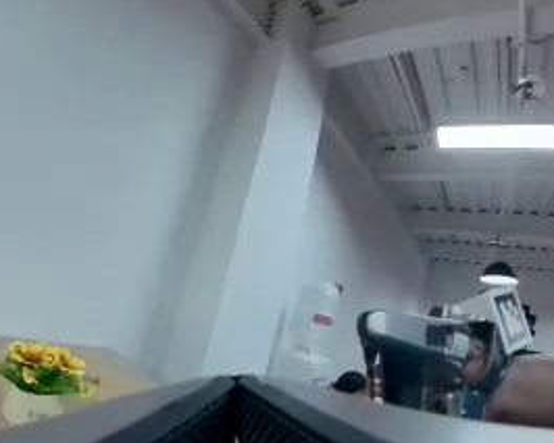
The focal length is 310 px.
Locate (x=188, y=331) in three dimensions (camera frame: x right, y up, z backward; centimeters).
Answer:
(-40.2, -51.8, -137.2)

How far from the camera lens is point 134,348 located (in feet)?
4.09

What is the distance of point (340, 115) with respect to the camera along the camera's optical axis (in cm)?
264.8

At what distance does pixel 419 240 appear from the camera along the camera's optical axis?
5.34m

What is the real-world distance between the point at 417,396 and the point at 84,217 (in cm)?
116.1

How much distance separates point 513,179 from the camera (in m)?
2.87

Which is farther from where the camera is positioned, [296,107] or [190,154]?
[296,107]

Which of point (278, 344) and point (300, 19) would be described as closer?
point (300, 19)

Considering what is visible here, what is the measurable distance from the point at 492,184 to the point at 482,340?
4251 mm

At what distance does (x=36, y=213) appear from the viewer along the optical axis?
0.89m

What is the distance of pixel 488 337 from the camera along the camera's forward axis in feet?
0.88

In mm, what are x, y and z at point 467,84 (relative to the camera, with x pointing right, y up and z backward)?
(1514, 1060, -2238)

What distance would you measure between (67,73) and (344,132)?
224.9cm

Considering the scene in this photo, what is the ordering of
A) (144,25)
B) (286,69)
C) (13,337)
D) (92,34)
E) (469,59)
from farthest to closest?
(469,59)
(286,69)
(144,25)
(92,34)
(13,337)

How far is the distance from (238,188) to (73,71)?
88.0 centimetres

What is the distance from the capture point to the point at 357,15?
5.771ft

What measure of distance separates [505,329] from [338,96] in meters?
2.61

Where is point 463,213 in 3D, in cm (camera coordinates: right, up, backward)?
(282.9, 13.1, -455.5)

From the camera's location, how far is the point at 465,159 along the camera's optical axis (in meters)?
3.06

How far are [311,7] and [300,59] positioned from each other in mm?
454

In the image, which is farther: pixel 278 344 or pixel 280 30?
pixel 278 344

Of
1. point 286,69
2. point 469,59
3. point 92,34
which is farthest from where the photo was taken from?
point 469,59

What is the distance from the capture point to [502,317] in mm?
278
